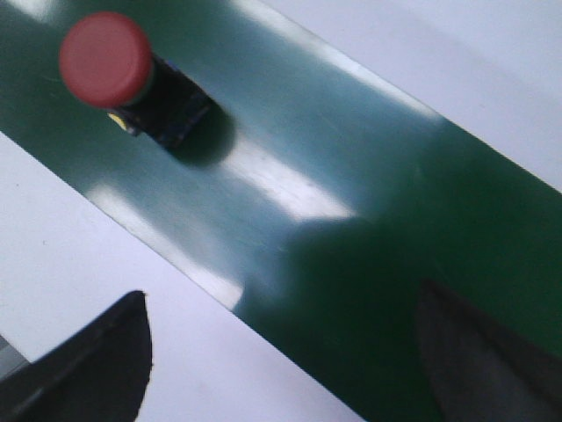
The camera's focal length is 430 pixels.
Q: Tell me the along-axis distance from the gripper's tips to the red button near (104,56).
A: The red button near (104,56) is 0.045 metres ahead.
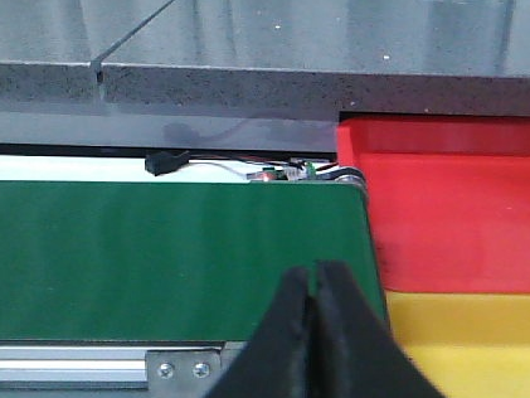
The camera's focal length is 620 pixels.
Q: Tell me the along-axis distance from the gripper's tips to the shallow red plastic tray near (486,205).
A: The shallow red plastic tray near (486,205) is 0.374 metres ahead.
